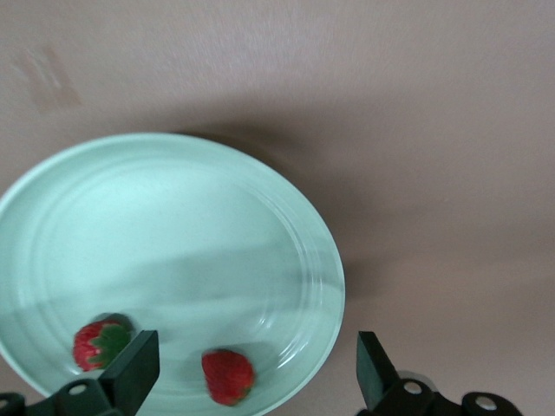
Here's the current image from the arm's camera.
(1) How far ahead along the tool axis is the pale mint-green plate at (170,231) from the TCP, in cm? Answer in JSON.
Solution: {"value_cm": 3.3}
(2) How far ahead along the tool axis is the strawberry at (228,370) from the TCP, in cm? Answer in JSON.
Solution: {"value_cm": 4.5}
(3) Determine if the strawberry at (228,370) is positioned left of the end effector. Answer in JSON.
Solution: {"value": true}
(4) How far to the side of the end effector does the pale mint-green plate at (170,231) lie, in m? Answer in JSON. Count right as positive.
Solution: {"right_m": -0.053}
